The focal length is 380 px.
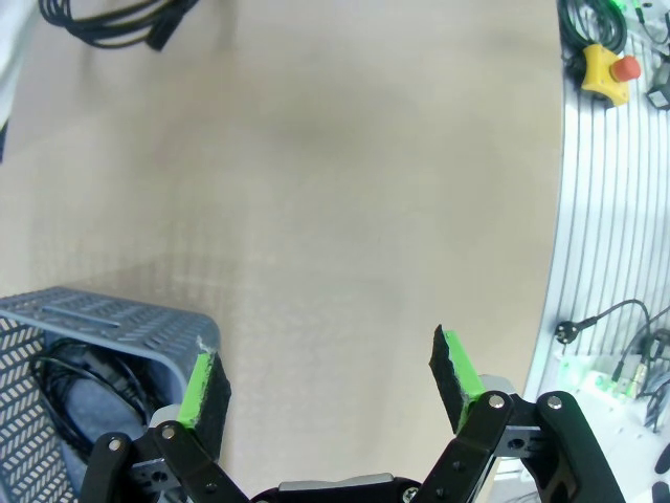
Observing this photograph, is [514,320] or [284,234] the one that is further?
[514,320]

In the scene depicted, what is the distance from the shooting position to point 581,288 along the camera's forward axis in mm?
500

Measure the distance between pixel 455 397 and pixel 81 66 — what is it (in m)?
0.422

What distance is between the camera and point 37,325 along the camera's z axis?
0.640ft

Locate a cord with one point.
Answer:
(85,381)

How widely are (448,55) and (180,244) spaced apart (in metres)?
0.303

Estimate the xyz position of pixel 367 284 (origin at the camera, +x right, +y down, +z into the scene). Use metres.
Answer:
(0.027, 0.024, 0.333)

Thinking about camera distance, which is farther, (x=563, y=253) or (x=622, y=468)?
(x=563, y=253)

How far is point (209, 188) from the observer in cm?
31.5

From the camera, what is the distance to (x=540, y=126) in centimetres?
32.7

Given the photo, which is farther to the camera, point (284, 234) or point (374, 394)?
point (374, 394)

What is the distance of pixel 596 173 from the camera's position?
0.484m

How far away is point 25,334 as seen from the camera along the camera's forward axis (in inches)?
10.99

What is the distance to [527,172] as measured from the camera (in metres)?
0.331

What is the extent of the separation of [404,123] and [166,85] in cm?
22.1

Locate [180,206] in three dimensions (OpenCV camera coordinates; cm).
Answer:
(-13.9, -4.5, 31.5)

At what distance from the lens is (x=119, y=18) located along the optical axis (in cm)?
28.0

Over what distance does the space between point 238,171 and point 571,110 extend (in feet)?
1.608
